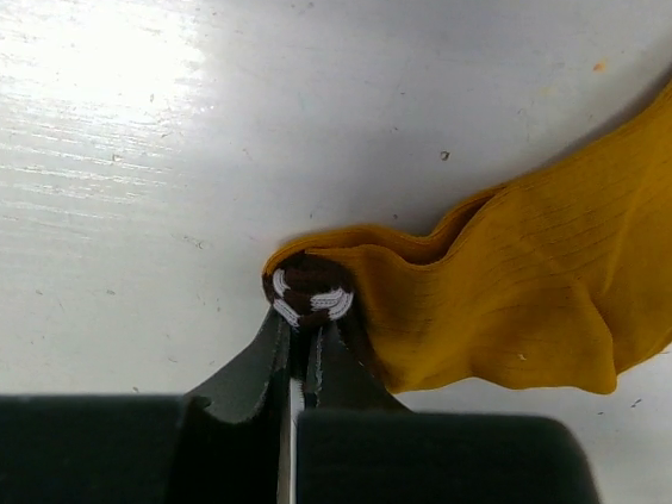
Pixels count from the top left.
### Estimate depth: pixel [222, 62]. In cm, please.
11.0 cm.

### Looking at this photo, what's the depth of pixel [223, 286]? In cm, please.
15.2 cm.

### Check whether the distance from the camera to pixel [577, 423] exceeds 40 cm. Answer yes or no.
No.

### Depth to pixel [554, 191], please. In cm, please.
13.7 cm.

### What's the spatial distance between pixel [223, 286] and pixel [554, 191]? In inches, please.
4.2 in.

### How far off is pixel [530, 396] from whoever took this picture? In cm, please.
20.4 cm.

